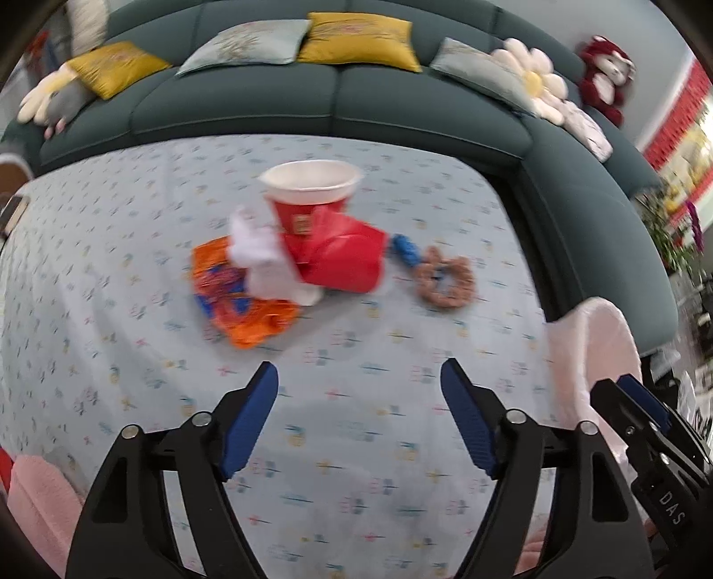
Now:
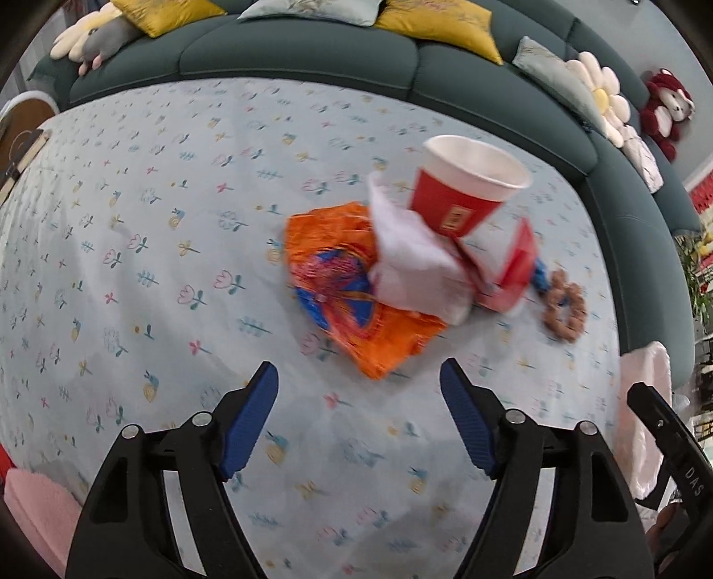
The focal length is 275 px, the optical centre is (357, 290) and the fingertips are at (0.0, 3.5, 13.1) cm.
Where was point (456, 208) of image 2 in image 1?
[297, 217]
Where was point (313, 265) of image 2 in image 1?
[205, 277]
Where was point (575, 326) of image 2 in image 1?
[458, 295]
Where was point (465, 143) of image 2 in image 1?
[299, 166]
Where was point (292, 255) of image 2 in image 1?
[195, 274]
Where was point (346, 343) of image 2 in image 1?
[224, 326]
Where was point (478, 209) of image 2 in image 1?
[317, 214]
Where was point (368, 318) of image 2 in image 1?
[246, 309]
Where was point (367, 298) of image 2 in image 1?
[246, 295]
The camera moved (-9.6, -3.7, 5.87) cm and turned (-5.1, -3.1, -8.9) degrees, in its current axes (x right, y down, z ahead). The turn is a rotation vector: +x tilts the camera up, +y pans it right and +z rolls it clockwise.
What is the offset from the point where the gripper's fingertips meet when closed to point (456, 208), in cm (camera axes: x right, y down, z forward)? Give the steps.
In image 1: (297, 217)
Lens distortion: too large to triangulate
Estimated depth: about 17.6 cm
Right of the camera: about 6.9 cm
Down from the camera: about -5.7 cm
From the fingertips = (right, down, depth) - fingertips = (6.9, -5.7, 17.6) - (0.0, 3.5, 13.1) = (6.9, -9.2, 4.5) cm
Between the fingers? no
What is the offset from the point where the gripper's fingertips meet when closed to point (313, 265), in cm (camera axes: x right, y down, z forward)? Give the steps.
In image 1: (205, 277)
Lens distortion: too large to triangulate
Estimated depth: about 17.6 cm
Right of the camera = (x - centre x) * depth / focal length = (313 - 357) * 17.6 / 275 = -2.8 cm
Down from the camera = (y - centre y) * depth / focal length = (265 - 290) * 17.6 / 275 = -1.6 cm
From the fingertips = (right, down, depth) - fingertips = (-2.8, -1.6, 17.6) - (0.0, 3.5, 13.1) = (-2.8, -5.1, 4.5) cm
Between the fingers? no
